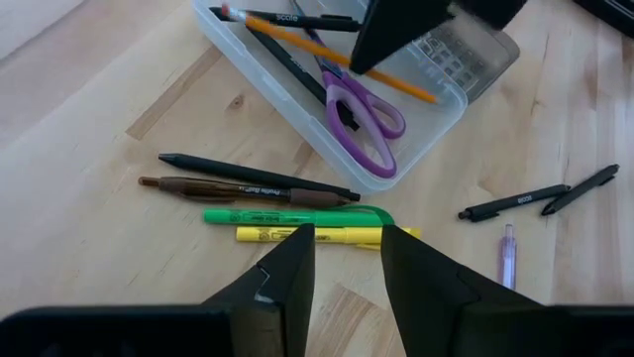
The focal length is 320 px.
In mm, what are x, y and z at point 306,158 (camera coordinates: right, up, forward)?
(-11, 19, 259)

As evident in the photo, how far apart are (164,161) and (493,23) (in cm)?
21.4

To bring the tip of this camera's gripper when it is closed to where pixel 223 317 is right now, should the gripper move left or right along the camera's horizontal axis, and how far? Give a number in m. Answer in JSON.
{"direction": "left", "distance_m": 0.020}

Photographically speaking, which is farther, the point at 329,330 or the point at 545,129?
the point at 545,129

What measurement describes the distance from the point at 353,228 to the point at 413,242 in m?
0.148

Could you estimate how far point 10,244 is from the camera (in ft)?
0.600

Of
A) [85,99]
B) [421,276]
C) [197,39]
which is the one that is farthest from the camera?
[197,39]

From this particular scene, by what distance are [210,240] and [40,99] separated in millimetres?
153

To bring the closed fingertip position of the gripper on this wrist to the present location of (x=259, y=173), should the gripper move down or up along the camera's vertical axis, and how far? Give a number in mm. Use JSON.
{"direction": "up", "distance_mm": 26}

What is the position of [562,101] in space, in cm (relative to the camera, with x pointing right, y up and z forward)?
(30.1, 10.0, 39.4)

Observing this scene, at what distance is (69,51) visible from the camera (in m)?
0.237

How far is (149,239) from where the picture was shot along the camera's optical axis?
0.203 meters

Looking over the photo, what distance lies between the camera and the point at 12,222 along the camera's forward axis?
0.614ft

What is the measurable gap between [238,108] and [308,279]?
20.3 centimetres

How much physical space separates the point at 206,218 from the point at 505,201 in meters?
0.259

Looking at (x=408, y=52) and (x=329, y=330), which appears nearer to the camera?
(x=329, y=330)

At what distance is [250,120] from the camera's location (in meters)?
0.258

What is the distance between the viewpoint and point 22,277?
17.9cm

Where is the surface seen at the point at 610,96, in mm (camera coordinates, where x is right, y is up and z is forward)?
(396, 116, 432)

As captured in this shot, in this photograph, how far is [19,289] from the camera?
176 mm

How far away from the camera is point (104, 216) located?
201 millimetres

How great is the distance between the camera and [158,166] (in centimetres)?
22.3

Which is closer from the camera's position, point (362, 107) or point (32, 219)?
point (32, 219)

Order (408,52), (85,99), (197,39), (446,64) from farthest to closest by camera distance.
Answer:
(446,64)
(408,52)
(197,39)
(85,99)

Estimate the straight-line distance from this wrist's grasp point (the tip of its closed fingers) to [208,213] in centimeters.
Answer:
13.3

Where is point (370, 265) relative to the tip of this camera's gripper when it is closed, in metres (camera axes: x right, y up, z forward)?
(0.028, -0.043, 0.129)

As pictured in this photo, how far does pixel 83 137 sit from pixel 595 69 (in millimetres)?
612
